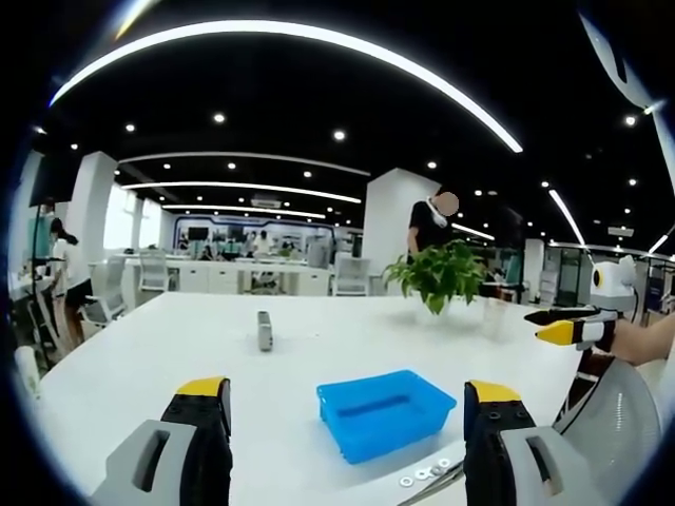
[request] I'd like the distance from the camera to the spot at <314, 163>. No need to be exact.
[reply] The spot at <314, 163> sits about 3.6 m away.
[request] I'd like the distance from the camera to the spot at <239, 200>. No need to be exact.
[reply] The spot at <239, 200> sits about 5.1 m away.
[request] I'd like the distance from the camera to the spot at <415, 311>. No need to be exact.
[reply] The spot at <415, 311> sits about 1.0 m away.
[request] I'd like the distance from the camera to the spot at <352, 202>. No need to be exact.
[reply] The spot at <352, 202> sits about 5.3 m away.
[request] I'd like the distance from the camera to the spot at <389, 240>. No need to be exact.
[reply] The spot at <389, 240> sits about 3.5 m away.
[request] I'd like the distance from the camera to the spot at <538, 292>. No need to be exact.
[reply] The spot at <538, 292> sits about 4.2 m away.
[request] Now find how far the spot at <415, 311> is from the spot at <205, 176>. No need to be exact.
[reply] Approximately 5.2 m.
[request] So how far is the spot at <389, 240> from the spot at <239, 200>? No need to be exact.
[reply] They're about 4.1 m apart.
